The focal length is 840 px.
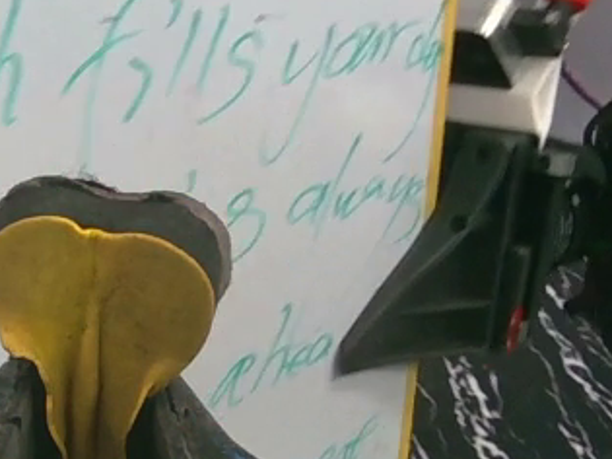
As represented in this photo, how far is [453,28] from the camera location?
0.374 metres

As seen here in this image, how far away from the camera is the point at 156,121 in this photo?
0.906 ft

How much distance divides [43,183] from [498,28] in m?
0.303

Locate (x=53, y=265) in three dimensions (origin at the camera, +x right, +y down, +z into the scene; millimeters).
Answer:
(-35, 5, 114)

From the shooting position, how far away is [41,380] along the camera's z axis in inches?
4.85

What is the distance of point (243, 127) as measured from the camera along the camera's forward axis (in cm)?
30.5

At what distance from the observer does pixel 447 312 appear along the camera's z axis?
0.402 metres

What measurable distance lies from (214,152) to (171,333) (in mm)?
184

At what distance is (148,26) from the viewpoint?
0.264 m

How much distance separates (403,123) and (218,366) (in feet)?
0.417

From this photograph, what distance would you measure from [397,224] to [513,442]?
380mm

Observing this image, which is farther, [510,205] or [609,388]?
[609,388]

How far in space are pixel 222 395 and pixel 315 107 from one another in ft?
0.382

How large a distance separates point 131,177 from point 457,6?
0.187 metres

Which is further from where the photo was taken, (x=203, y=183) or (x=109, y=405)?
(x=203, y=183)

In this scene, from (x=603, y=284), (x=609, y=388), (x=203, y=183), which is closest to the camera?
(x=203, y=183)

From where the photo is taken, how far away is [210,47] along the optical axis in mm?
284

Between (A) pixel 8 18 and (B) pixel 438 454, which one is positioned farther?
(B) pixel 438 454

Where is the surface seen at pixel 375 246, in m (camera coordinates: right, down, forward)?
(0.028, 0.007, 0.378)

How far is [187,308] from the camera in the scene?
117mm

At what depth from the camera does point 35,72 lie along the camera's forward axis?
0.240m

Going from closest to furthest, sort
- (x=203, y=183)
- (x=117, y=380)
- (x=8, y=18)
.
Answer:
(x=117, y=380), (x=8, y=18), (x=203, y=183)

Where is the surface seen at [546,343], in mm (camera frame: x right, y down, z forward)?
(204, 101, 801)
